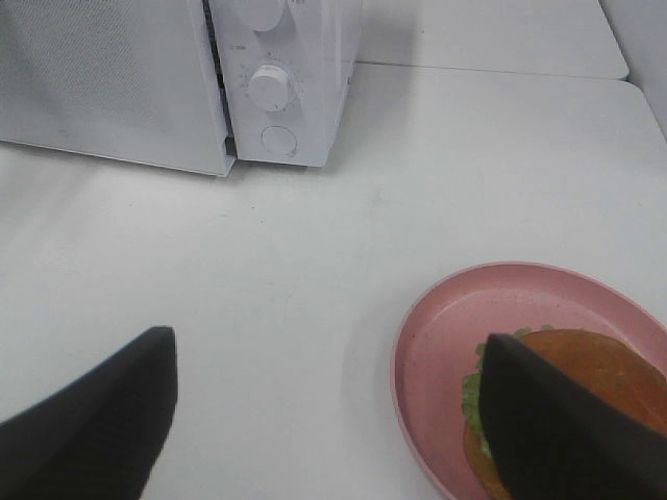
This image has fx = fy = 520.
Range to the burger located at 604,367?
Approx. 276 millimetres
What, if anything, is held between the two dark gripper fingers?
Nothing is held between the gripper fingers.
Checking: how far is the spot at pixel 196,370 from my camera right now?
Approx. 378 millimetres
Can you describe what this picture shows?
Two dark, blurry gripper fingers reach in over a white surface, with a burger with green leafy edges on a pink plate at the lower right and a grey mesh panel beside white knobs at the back.
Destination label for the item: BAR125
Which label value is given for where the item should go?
The item should go to BAR125.
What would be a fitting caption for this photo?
A burger sits on a pink plate on a white surface in front of a toy-like oven door and knobs.
